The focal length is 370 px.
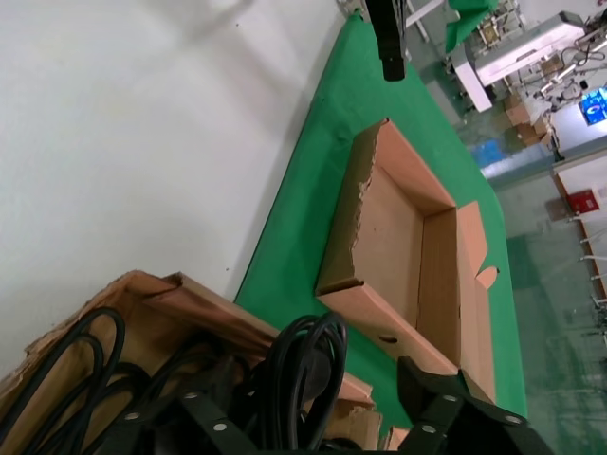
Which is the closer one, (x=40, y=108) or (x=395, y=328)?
(x=40, y=108)

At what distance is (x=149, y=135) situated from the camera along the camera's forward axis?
298mm

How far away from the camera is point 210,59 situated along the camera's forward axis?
1.236 feet

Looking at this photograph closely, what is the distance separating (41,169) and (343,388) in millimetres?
252

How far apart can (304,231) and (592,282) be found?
5.871 meters

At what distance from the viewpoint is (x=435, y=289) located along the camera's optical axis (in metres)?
0.508

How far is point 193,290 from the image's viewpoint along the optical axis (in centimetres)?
20.4

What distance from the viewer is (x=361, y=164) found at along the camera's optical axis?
437 millimetres

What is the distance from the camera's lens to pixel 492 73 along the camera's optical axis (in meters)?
4.018

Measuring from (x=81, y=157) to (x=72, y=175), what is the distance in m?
0.016

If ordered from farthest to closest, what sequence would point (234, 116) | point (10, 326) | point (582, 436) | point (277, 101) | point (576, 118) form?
point (576, 118)
point (582, 436)
point (277, 101)
point (234, 116)
point (10, 326)

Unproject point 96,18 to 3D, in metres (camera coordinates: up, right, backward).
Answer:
(0.166, -0.165, -0.290)

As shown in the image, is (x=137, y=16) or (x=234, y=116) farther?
(x=234, y=116)

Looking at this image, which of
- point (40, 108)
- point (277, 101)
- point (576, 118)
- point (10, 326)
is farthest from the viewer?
point (576, 118)

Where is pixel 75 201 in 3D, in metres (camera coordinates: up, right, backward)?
(0.018, -0.151, -0.242)

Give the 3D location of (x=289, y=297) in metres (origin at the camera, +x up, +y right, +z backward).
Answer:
(-0.061, -0.014, -0.332)

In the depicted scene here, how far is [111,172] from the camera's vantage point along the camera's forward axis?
0.266m

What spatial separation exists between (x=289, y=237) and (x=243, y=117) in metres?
0.137

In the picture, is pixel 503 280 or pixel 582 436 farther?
pixel 582 436

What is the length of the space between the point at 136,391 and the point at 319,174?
28.5 centimetres

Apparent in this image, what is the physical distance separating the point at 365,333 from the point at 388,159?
0.251 m

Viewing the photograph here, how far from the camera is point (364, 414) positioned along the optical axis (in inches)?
11.47

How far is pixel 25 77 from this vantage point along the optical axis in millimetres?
241
